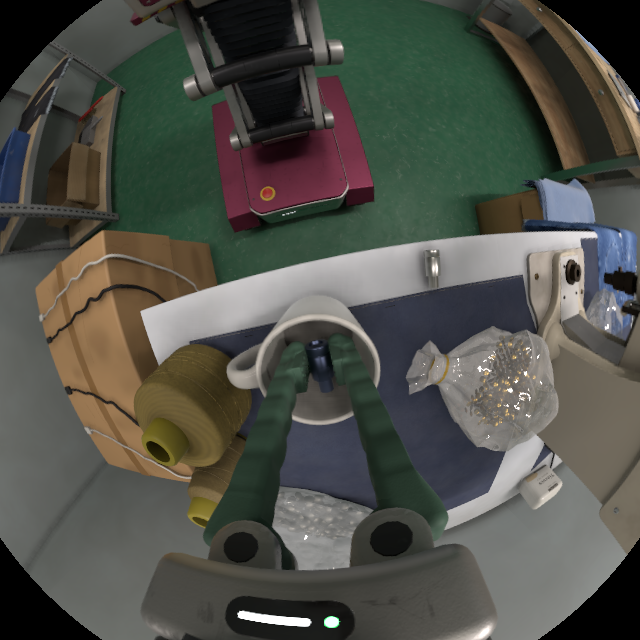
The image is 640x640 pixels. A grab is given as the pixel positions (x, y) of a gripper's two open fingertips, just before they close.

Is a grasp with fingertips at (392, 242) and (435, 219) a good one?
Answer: No

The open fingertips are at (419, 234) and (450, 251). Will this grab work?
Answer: No

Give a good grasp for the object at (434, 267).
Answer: [[413, 270], [444, 266]]

